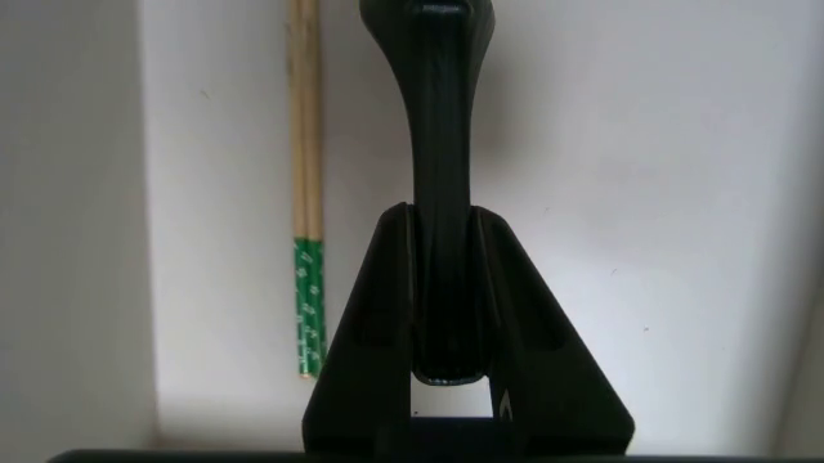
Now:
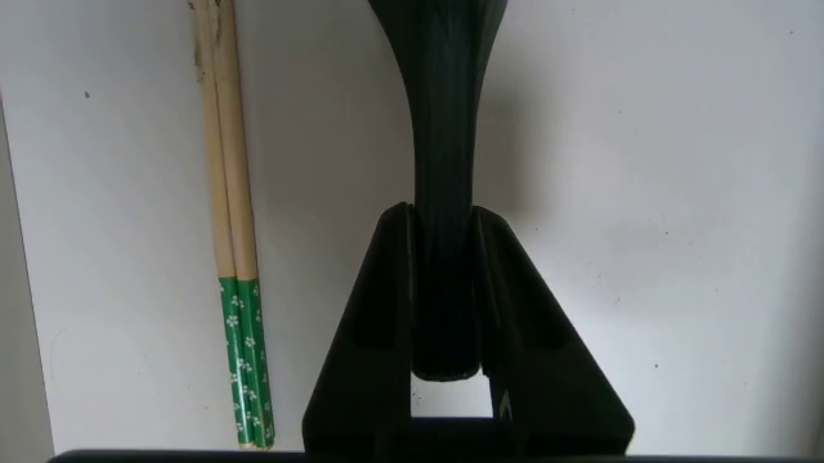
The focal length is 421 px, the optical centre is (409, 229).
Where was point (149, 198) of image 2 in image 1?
[245, 174]
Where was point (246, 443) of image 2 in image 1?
[305, 373]
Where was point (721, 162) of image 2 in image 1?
[703, 162]
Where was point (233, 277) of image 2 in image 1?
[304, 236]
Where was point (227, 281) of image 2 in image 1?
[299, 239]
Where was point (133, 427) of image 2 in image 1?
[218, 355]
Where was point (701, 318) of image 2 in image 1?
[684, 291]
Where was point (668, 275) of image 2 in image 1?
[657, 254]
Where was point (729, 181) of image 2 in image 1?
[709, 178]
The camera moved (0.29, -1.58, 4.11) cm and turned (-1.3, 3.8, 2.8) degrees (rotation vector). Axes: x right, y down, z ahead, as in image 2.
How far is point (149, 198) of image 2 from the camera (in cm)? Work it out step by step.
Same point in image 1: (245, 174)
Lens distortion: small
With the camera's turn undone = (245, 174) rotated by (1.3, -3.8, -2.8) degrees = (209, 172)
Parallax in x = 209 - 149 = 60 px
Pixels from centre = 209 - 409 = -200 px
Depth = (focal length × move right - pixels from centre × move ahead) / parallax = (421 × 0.29 - (-200) × 4.11) / 60 = (122.09 - (-822)) / 60 = 944.09 / 60 = 15.7 cm
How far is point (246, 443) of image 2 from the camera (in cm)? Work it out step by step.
Same point in image 1: (305, 373)
Lens distortion: small
With the camera's turn undone = (305, 373) rotated by (1.3, -3.8, -2.8) degrees = (283, 371)
Parallax in y = 371 - 443 = -72 px
Pixels from centre = 371 - 229 = 142 px
Depth = (focal length × move down - pixels from centre × move ahead) / parallax = (421 × (-1.58) - 142 × 4.11) / (-72) = (-665.18 - 583.62) / (-72) = -1248.8 / (-72) = 17.3 cm
